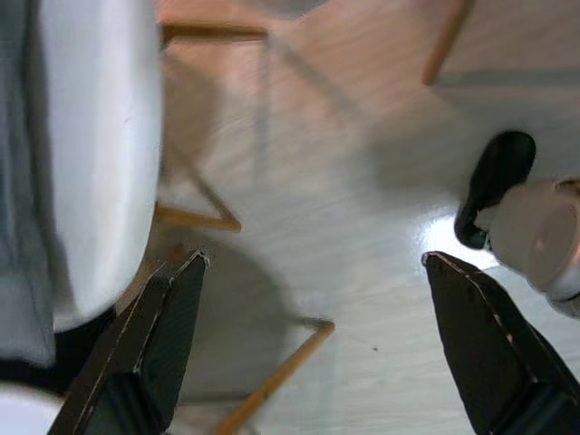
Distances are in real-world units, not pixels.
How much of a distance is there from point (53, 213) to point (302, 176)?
0.430 metres

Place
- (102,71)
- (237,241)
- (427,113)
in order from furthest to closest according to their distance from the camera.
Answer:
(237,241), (427,113), (102,71)

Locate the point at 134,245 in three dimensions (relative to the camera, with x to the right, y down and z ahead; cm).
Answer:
(-10.8, 1.9, 25.0)

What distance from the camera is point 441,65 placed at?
1.749 ft

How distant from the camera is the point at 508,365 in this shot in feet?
0.233

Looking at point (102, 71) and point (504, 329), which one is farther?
point (102, 71)

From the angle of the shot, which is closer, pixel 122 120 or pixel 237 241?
pixel 122 120

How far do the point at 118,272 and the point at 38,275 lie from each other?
0.158 feet

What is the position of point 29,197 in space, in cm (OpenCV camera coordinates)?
(-16.8, -1.2, 23.3)

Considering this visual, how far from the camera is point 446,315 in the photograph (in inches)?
3.86

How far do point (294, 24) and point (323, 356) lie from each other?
1.965ft

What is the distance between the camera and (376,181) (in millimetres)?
593

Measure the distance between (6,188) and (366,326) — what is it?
58.6cm

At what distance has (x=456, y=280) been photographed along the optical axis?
0.092 meters

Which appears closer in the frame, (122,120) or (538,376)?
(538,376)

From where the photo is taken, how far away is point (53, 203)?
0.244 m

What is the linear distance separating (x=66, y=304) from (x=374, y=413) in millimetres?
634

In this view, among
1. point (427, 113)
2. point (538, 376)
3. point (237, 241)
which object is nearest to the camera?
point (538, 376)

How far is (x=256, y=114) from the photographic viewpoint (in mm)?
629

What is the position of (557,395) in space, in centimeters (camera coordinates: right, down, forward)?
(4.6, 3.1, 6.4)

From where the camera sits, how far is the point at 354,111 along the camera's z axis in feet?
1.904

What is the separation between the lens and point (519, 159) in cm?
51.6

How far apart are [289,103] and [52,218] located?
0.435 metres
